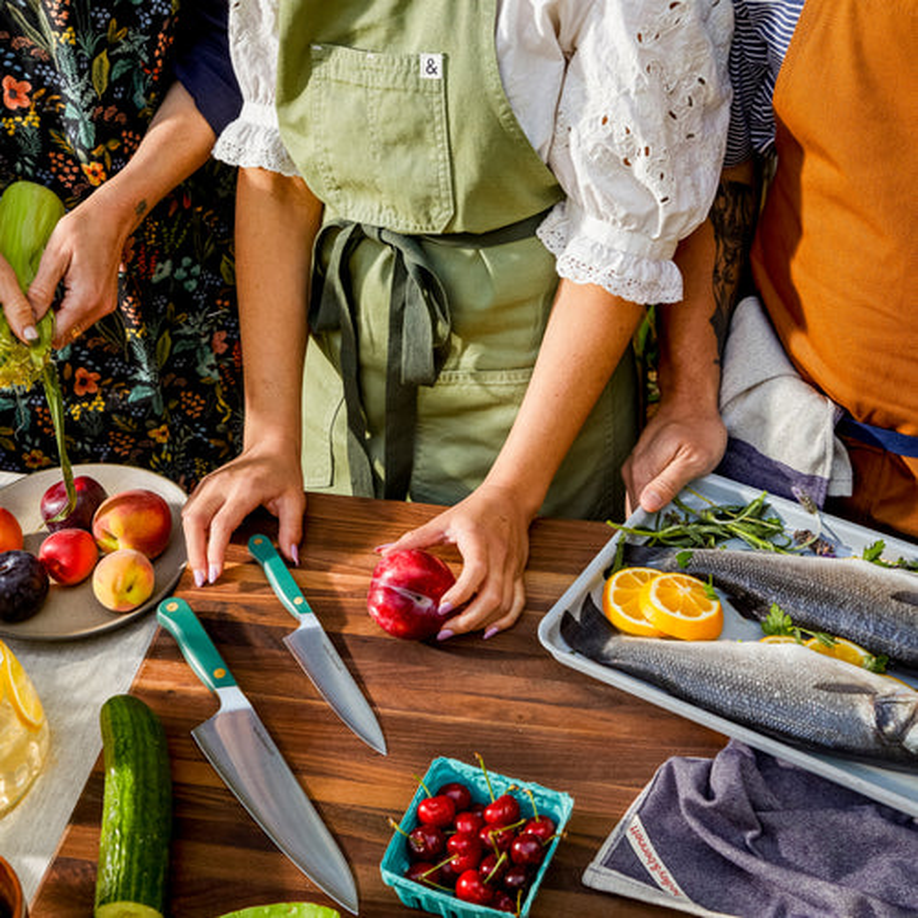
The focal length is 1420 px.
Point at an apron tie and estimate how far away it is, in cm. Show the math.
Position in the image: (404, 336)
Edges: (368, 494), (404, 237)
Size in pixels = √((404 − 368)² + (494 − 237)²) = 260 px
Actual size ≈ 25.0 cm
Distance = focal length × actual size ÷ size in pixels = 1420 × 25.0 ÷ 260 = 136.5 cm
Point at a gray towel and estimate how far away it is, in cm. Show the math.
Position in the image: (777, 417)
Edges: (733, 314), (817, 505)
Size in pixels = √((817 − 733)² + (505 − 314)²) = 209 px
Actual size ≈ 19.2 cm
Distance = focal length × actual size ÷ size in pixels = 1420 × 19.2 ÷ 209 = 130.4 cm
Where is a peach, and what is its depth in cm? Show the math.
Position in the image: (133, 522)
Edges: (92, 524), (171, 522)
Size in pixels = √((171 − 92)² + (524 − 522)²) = 79 px
Actual size ≈ 7.1 cm
Distance = focal length × actual size ÷ size in pixels = 1420 × 7.1 ÷ 79 = 127.6 cm
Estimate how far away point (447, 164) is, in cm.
123.7
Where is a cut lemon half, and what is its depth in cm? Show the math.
Position in the image: (682, 606)
Edges: (641, 588), (722, 626)
Size in pixels = √((722 − 641)² + (626 − 588)²) = 89 px
Actual size ≈ 7.3 cm
Distance = focal length × actual size ÷ size in pixels = 1420 × 7.3 ÷ 89 = 116.5 cm
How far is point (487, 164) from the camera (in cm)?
122.4
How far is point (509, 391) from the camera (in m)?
1.381
